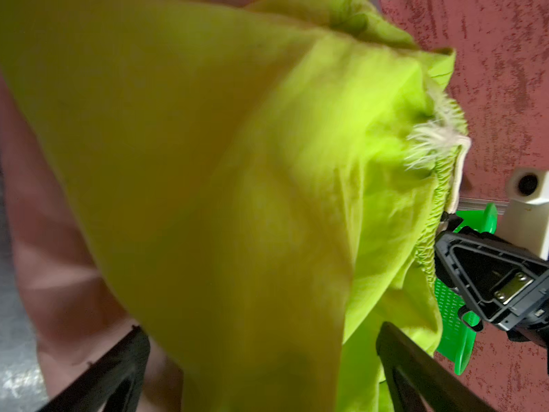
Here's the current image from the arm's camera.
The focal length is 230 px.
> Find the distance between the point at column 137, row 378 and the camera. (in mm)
84
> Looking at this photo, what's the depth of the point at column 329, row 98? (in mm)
99
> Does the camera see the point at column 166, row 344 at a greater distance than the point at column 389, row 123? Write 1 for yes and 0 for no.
0
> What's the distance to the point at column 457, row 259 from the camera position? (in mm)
223
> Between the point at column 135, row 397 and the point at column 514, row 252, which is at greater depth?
point at column 514, row 252
